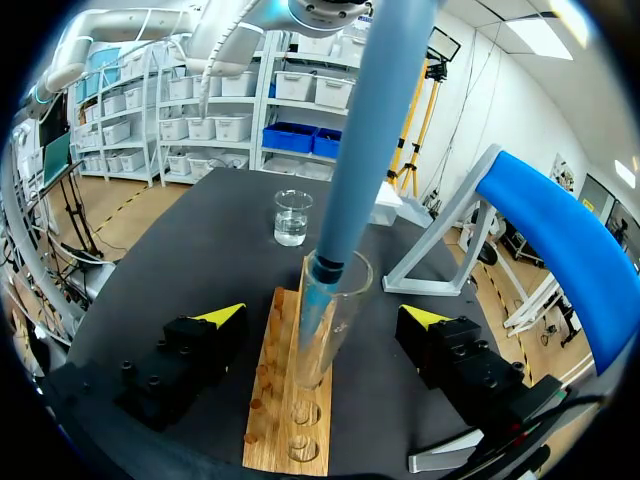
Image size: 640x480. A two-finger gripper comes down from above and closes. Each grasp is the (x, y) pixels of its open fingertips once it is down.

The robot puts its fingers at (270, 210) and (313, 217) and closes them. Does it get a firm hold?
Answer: Yes

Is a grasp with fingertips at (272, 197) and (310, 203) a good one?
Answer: No

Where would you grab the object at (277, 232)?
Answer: [[268, 210], [316, 215]]

